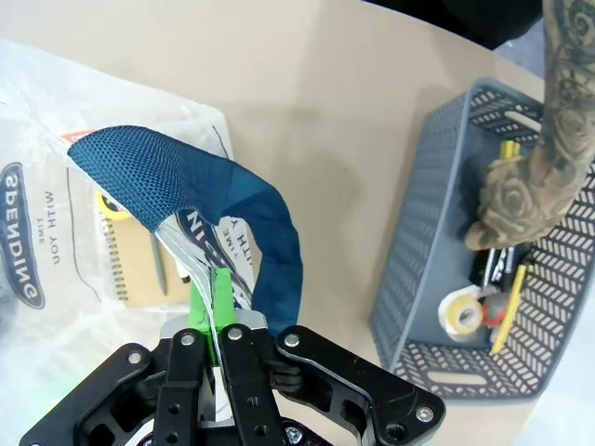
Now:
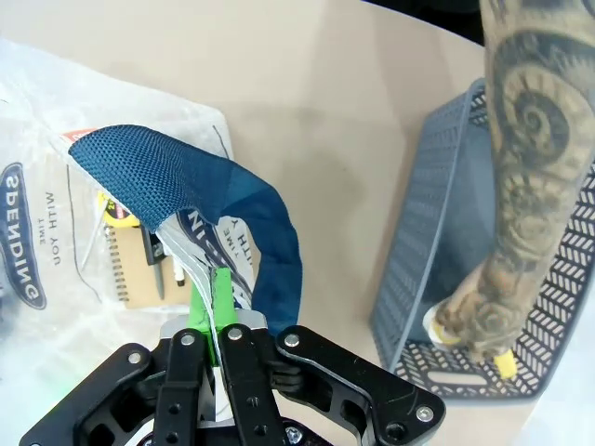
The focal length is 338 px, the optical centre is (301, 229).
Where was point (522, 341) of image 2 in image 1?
[522, 341]
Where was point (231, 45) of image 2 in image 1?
[229, 44]
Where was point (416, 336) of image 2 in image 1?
[416, 336]
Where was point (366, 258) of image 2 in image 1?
[366, 259]
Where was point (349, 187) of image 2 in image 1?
[348, 187]
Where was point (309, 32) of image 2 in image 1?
[308, 31]
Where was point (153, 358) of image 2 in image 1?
on the gripper
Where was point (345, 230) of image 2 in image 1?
[345, 231]
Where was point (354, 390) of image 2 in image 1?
on the gripper
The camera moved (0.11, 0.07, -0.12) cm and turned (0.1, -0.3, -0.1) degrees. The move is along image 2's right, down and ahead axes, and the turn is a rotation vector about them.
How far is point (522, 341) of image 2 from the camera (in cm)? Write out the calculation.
In image 1: (522, 341)
Lens distortion: too large to triangulate
Depth ≈ 32.0 cm
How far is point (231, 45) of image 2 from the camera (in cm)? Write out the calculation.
In image 1: (229, 44)
Lens distortion: too large to triangulate
Depth ≈ 26.3 cm
